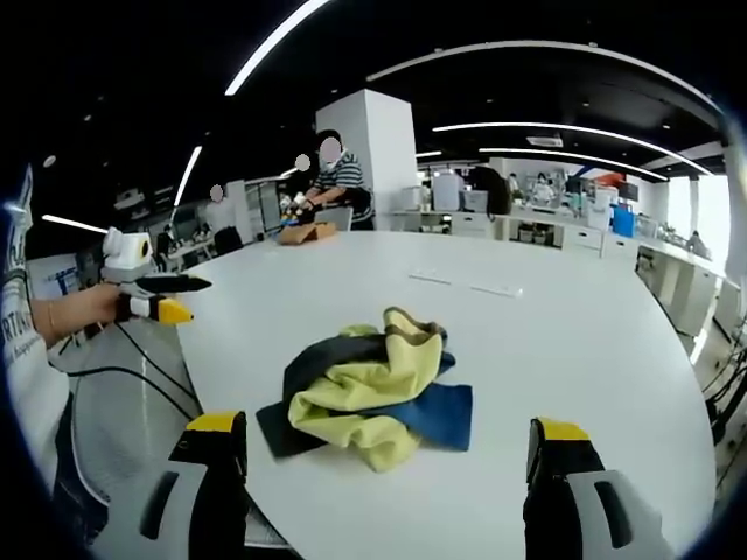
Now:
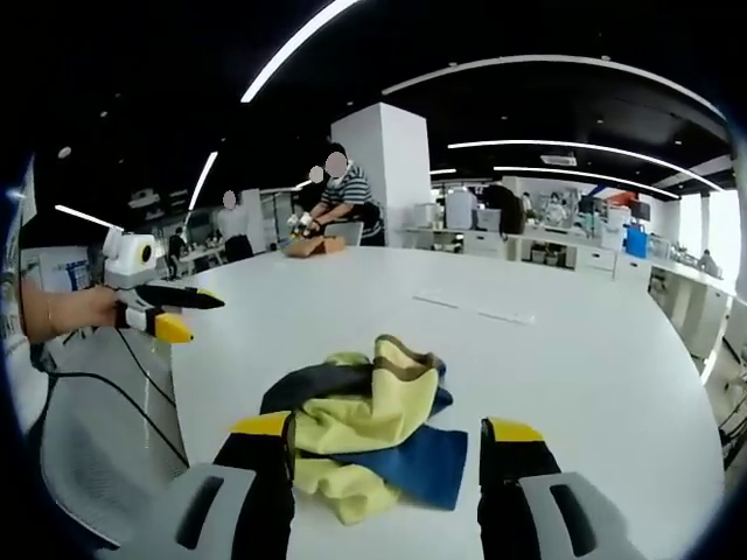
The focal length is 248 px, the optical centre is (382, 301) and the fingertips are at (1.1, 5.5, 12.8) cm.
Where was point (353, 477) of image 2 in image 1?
[380, 427]
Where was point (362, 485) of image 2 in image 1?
[389, 433]
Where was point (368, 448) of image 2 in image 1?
[388, 403]
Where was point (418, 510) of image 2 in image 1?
[437, 452]
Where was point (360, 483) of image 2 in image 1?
[387, 431]
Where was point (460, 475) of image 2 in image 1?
[469, 421]
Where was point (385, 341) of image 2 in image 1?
[394, 312]
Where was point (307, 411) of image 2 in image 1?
[330, 377]
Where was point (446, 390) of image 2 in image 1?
[449, 353]
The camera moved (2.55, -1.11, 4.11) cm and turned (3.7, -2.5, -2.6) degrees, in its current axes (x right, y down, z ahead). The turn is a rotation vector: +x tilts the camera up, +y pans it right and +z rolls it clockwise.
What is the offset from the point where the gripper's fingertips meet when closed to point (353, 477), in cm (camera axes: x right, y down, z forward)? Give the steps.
Match in image 1: (380, 427)
Lens distortion: too large to triangulate
Depth ≈ 16.5 cm
Right of the camera ≈ -2.4 cm
Down from the camera ≈ 14.4 cm
From the fingertips = (right, down, depth) - fingertips = (-2.4, 14.4, 16.5) - (1.1, 5.5, 12.8) = (-3.5, 8.9, 3.7) cm
Would closing now pinch that exact spot? no
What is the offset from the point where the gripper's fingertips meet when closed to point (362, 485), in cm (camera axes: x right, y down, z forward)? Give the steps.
Match in image 1: (389, 433)
Lens distortion: too large to triangulate
Depth ≈ 16.4 cm
Right of the camera ≈ -1.7 cm
Down from the camera ≈ 15.3 cm
From the fingertips = (right, down, depth) - fingertips = (-1.7, 15.3, 16.4) - (1.1, 5.5, 12.8) = (-2.8, 9.8, 3.6) cm
Would closing now pinch that exact spot? no
